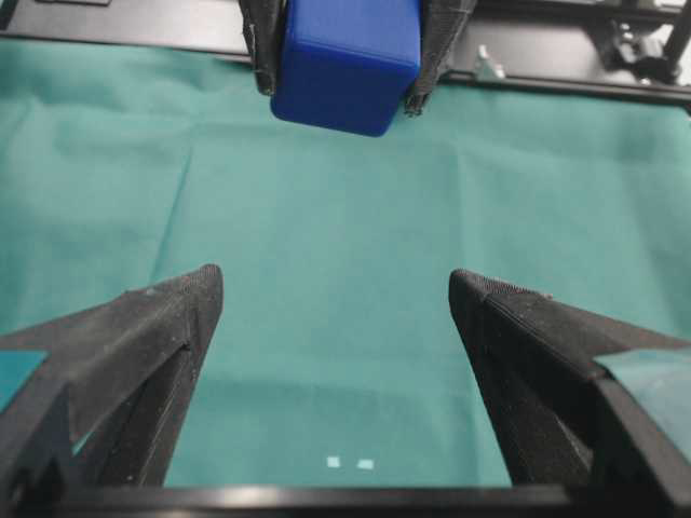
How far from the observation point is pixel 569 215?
58.2cm

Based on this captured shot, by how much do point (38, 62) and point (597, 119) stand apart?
54.0cm

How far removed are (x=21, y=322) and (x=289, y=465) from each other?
8.53 inches

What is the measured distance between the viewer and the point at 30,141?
1.953ft

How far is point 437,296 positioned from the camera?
518mm

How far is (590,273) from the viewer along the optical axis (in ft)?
1.782

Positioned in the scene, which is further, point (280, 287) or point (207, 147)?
point (207, 147)

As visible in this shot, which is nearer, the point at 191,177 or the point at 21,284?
the point at 21,284

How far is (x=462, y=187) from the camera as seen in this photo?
0.593m

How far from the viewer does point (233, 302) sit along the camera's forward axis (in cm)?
50.2

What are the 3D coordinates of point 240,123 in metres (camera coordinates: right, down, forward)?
(-0.086, -0.120, 0.626)

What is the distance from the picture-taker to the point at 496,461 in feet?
1.438

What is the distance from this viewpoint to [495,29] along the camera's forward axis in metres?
0.755

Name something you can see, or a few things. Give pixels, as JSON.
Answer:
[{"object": "block", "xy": [346, 59]}]

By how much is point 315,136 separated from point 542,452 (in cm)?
52.5

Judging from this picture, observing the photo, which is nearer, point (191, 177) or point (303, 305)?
point (303, 305)

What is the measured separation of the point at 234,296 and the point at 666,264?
347mm

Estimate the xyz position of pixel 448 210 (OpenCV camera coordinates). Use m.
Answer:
(0.096, -0.037, 0.575)
